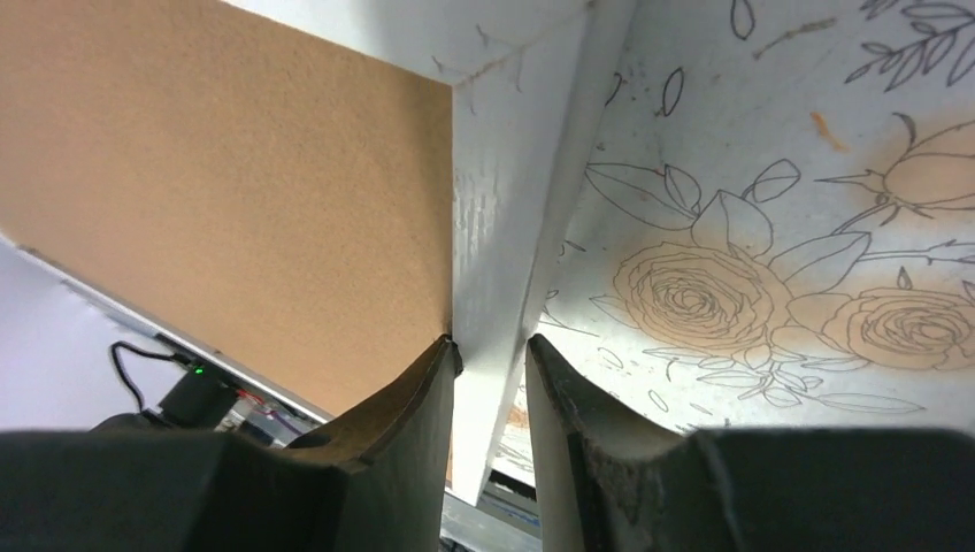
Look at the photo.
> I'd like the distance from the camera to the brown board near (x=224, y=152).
14.2cm from the camera.
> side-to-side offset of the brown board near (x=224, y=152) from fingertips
Just about 7.6cm left.
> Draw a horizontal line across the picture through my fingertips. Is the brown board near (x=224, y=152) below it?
No.
